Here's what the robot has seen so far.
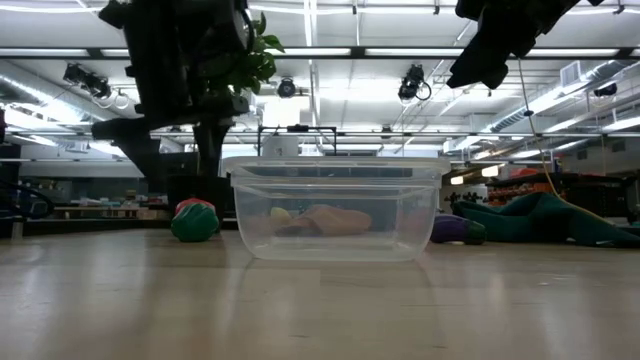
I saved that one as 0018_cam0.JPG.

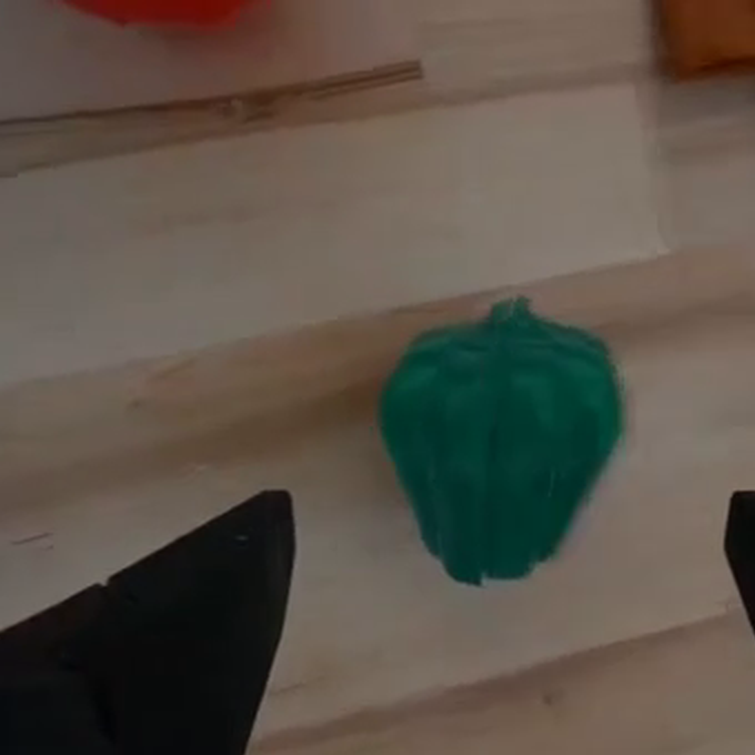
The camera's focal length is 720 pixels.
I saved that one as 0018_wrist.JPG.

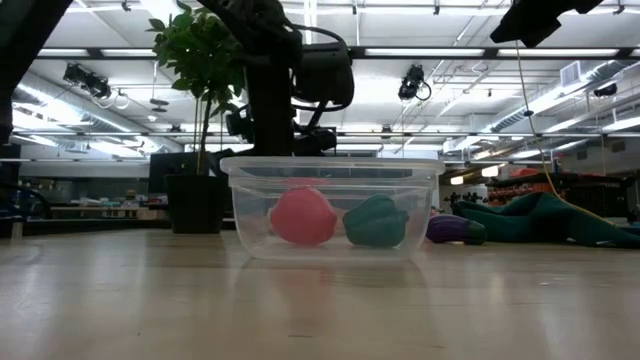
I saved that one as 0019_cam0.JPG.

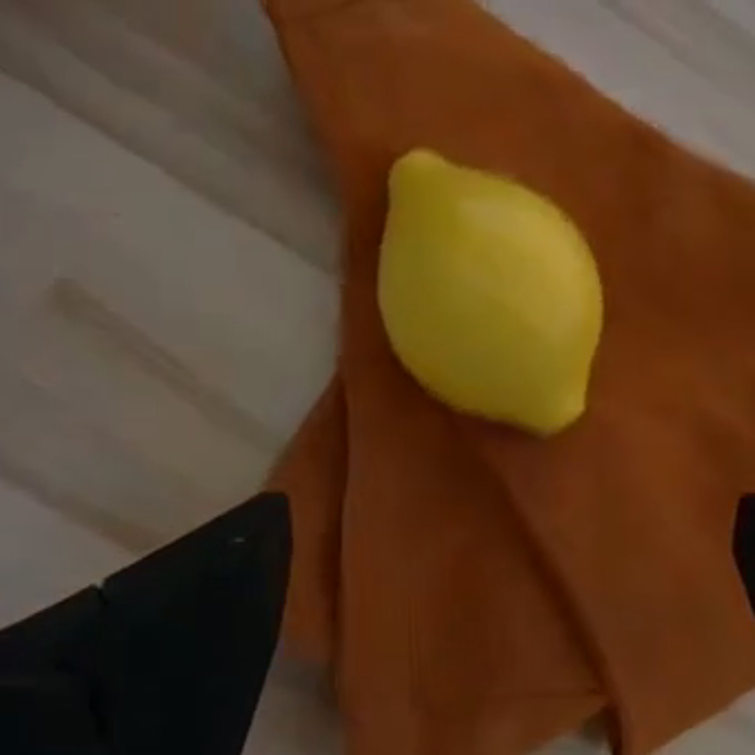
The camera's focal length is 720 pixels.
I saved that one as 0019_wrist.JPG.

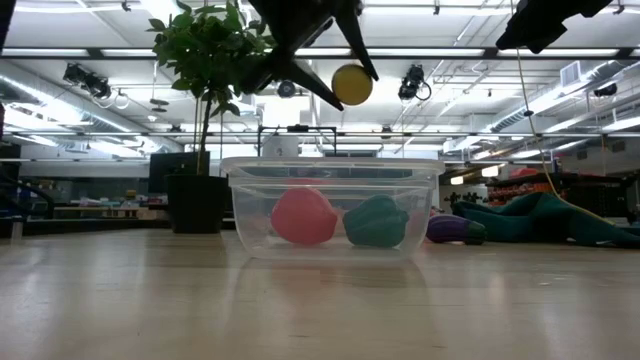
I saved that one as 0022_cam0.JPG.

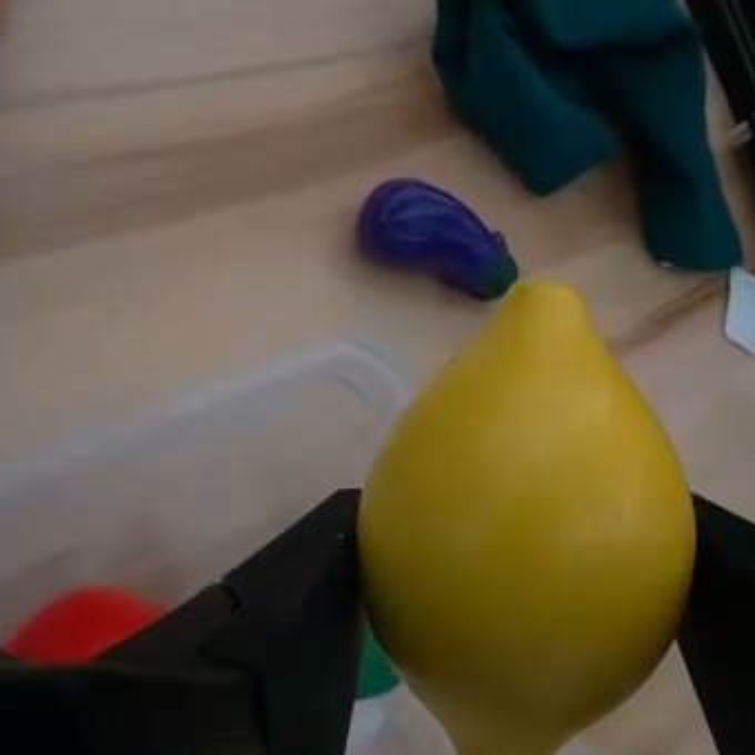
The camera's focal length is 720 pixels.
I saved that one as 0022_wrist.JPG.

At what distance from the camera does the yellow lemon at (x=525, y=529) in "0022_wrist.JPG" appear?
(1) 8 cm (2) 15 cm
1
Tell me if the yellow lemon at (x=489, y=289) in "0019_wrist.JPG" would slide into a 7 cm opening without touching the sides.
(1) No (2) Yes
2
